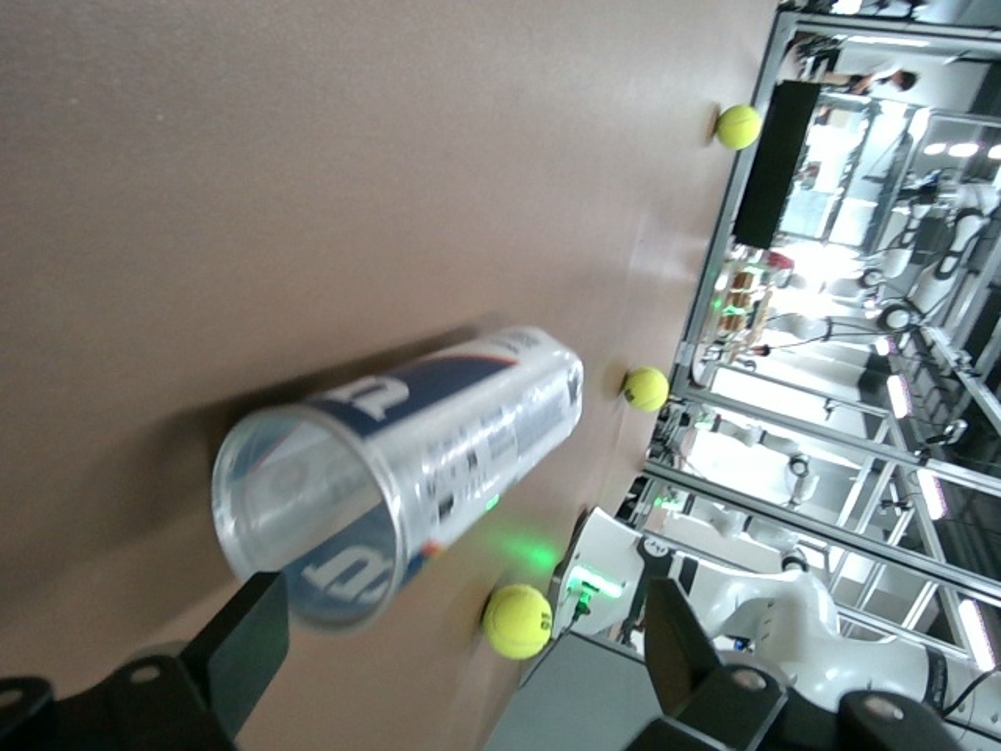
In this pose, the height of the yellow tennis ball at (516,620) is six centimetres.
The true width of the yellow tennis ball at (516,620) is six centimetres.
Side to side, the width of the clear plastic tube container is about seven centimetres.
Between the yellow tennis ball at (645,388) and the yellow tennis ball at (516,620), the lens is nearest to the yellow tennis ball at (516,620).
